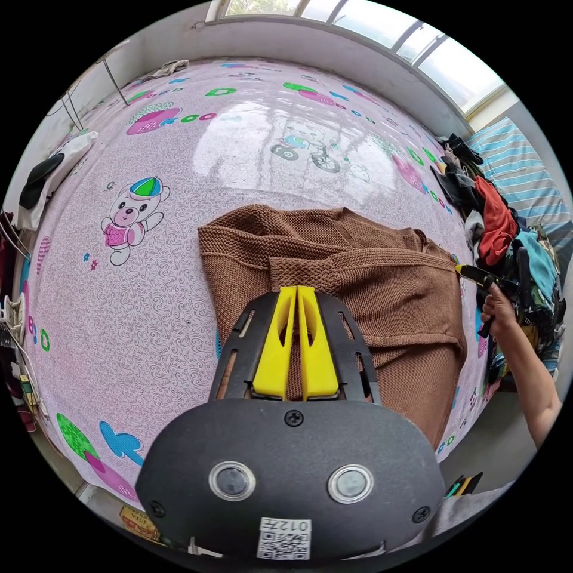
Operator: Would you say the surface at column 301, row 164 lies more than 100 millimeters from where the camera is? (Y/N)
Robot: Y.
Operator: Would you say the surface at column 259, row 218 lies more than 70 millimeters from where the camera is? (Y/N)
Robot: Y.
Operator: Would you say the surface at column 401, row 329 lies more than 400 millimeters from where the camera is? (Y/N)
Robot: N.
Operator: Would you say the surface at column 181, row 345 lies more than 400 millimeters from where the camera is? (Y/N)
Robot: N.
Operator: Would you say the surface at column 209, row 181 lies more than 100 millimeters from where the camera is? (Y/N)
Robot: Y.
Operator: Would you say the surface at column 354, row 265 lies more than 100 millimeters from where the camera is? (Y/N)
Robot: Y.
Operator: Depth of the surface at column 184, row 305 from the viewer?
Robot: The camera's distance to the surface at column 184, row 305 comes out to 164 millimeters.
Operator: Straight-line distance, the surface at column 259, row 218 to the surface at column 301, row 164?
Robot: The direct distance between the surface at column 259, row 218 and the surface at column 301, row 164 works out to 153 millimeters.
